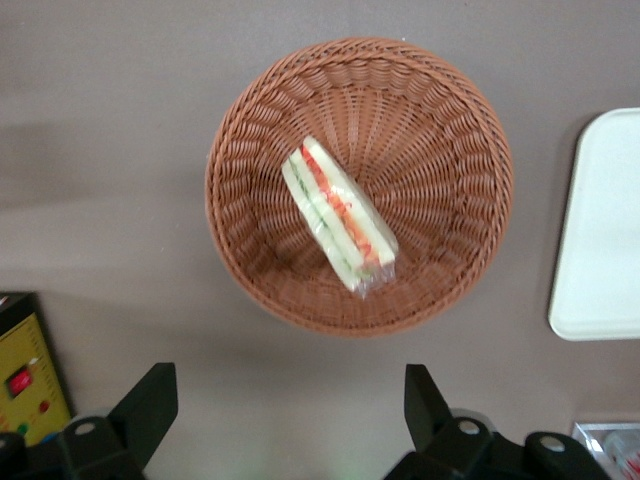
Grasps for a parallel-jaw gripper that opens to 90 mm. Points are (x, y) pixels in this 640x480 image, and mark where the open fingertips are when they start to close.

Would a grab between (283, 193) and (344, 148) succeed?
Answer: No

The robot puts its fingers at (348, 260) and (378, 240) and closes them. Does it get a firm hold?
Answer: No

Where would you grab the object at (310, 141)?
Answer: [[315, 258], [393, 219]]

